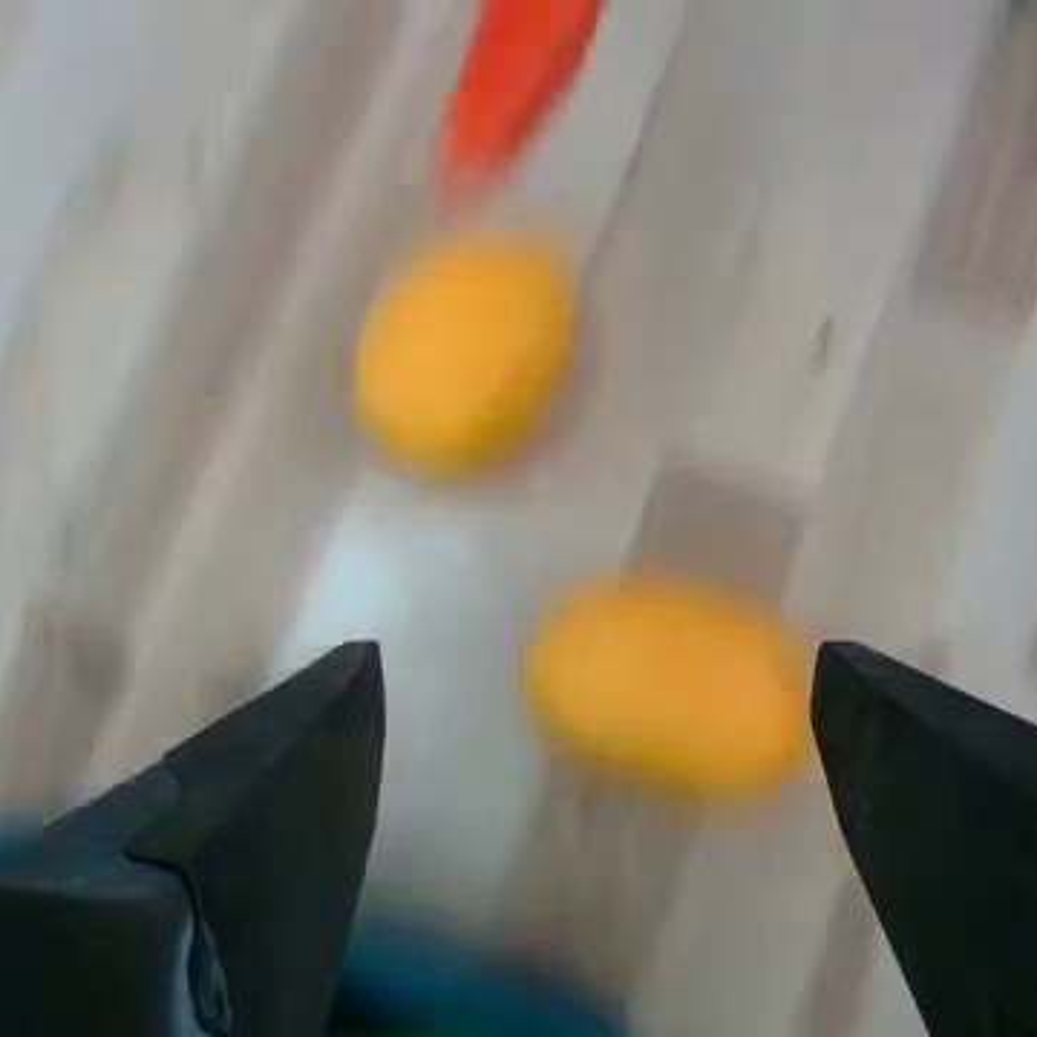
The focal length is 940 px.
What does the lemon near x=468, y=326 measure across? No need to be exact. Close to 6 centimetres.
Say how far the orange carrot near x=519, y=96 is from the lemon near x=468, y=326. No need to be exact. Just about 11 centimetres.
